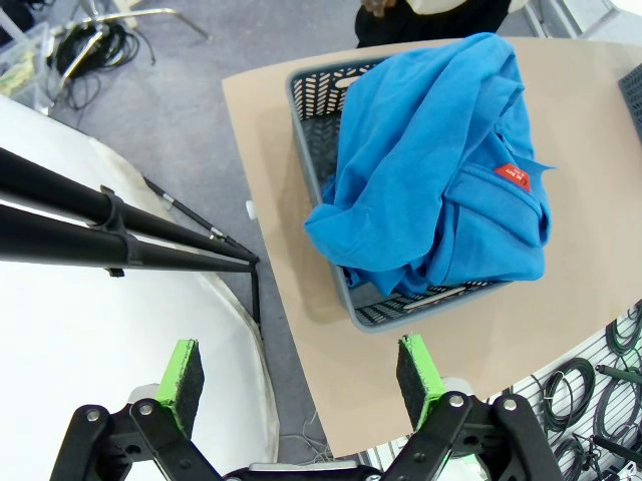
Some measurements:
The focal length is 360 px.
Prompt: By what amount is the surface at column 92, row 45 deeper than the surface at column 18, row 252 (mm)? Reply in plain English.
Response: The depth gap between the surface at column 18, row 252 and the farther surface at column 92, row 45 is 1128 mm.

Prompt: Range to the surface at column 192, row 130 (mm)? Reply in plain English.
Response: The surface at column 192, row 130 lies at roughly 1387 mm from the camera.

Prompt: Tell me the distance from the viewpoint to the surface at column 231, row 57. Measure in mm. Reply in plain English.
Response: The surface at column 231, row 57 has a depth from the camera of 1418 mm.

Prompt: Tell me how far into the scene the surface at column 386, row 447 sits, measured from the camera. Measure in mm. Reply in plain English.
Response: In this image, the depth of the surface at column 386, row 447 is roughly 621 mm.

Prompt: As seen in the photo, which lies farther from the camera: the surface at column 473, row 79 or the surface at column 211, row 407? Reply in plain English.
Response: Comparing how far the surface at column 473, row 79 and the surface at column 211, row 407 are from the camera, the farther is the surface at column 211, row 407.

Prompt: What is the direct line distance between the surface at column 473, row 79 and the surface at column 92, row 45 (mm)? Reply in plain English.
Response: The vector from the surface at column 473, row 79 to the surface at column 92, row 45 has a length of 1710 mm.

